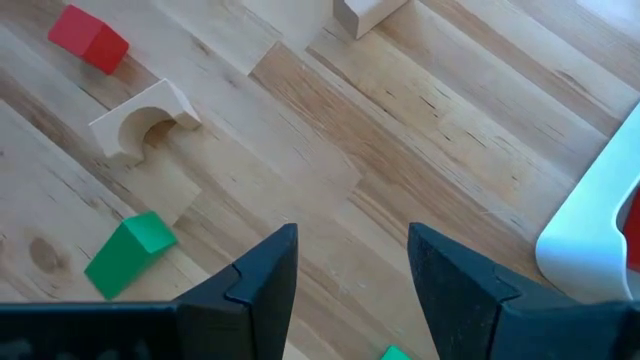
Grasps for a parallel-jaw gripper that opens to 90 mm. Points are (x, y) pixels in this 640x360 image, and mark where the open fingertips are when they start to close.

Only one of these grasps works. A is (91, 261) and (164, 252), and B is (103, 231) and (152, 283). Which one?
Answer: B

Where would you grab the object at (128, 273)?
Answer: [[105, 229], [151, 285]]

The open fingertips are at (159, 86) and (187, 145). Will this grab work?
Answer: Yes

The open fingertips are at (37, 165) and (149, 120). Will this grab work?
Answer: No

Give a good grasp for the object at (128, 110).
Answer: [[151, 178], [158, 79]]

